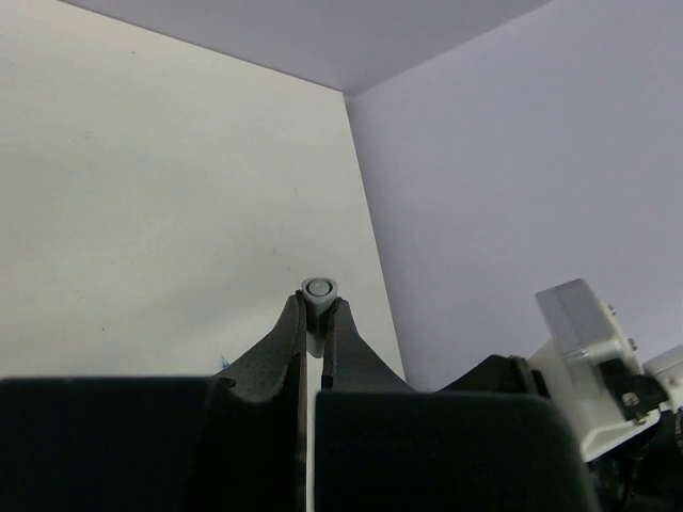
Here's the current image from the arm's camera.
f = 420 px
Q: Checking: how far is point 494,361 from my camera right now?
A: about 22.6 cm
Q: Checking: how far is point 258,396 from my camera right now?
A: about 6.5 cm
Q: Checking: how far is point 676,251 from my camera right now?
A: about 62.2 cm
